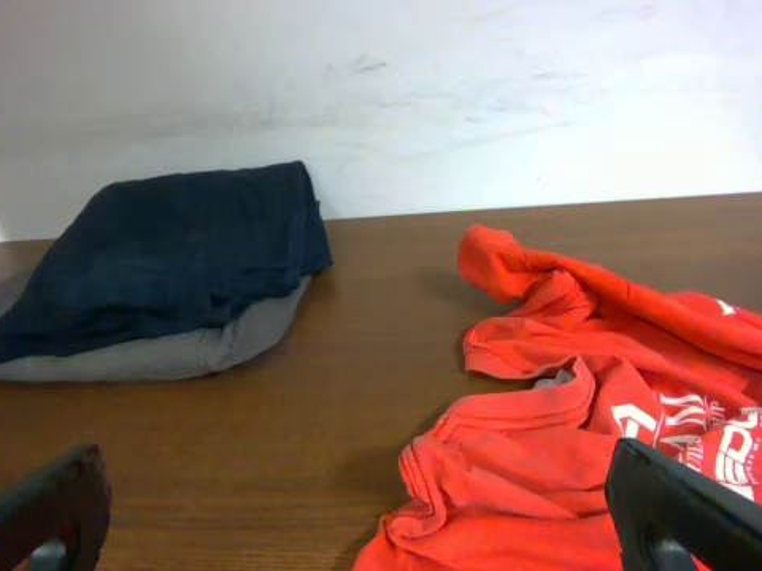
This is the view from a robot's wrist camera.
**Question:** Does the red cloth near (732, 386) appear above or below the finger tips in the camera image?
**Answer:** The red cloth near (732, 386) appears above the finger tips in the camera image.

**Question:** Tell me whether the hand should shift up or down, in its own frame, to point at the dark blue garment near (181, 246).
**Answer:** Shift down.

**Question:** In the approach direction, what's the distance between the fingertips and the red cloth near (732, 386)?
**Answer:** About 7.7 inches, forward only.

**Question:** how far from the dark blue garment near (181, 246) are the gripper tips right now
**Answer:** Roughly 16.3 inches.

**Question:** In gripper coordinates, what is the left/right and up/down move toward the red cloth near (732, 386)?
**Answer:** It's 9.4 inches right and 5.1 inches down.

